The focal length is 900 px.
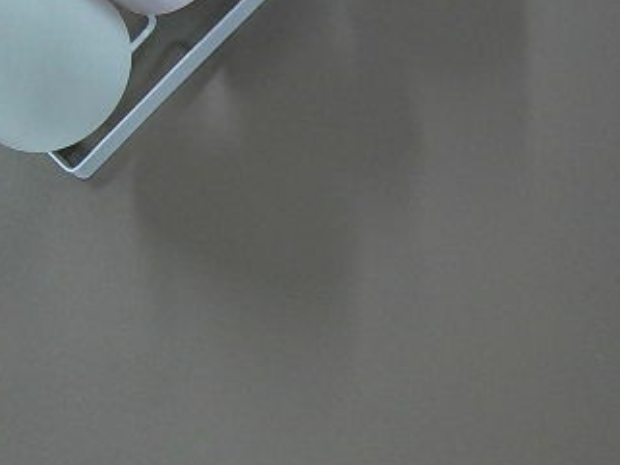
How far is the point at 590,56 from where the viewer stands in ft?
1.410

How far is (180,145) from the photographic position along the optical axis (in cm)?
46.5

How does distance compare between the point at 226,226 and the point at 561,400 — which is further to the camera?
the point at 226,226

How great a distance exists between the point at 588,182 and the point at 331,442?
0.174 metres

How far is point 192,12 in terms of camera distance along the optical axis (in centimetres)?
47.6

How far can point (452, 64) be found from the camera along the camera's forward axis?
1.456ft

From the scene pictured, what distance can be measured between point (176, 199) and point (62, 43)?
12.2 centimetres

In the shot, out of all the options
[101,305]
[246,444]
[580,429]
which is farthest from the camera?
[101,305]

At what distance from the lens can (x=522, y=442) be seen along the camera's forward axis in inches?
15.83

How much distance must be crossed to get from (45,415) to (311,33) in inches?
9.07

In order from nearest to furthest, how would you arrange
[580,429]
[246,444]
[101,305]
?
[580,429] < [246,444] < [101,305]

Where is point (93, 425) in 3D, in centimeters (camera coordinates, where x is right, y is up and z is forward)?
(-10.4, -9.4, 44.6)

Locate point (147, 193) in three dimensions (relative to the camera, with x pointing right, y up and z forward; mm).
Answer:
(-81, 19, 464)

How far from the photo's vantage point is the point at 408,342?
0.422 m

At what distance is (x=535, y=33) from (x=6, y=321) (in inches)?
11.77

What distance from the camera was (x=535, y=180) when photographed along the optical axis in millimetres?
424

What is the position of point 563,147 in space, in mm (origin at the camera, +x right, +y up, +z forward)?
(122, 41, 424)

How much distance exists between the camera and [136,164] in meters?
0.468

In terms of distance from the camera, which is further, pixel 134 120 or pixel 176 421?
pixel 134 120

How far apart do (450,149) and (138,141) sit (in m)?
0.159

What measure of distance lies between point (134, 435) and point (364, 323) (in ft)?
0.404

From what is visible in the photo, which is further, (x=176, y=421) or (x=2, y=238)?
(x=2, y=238)

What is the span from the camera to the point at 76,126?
1.248ft
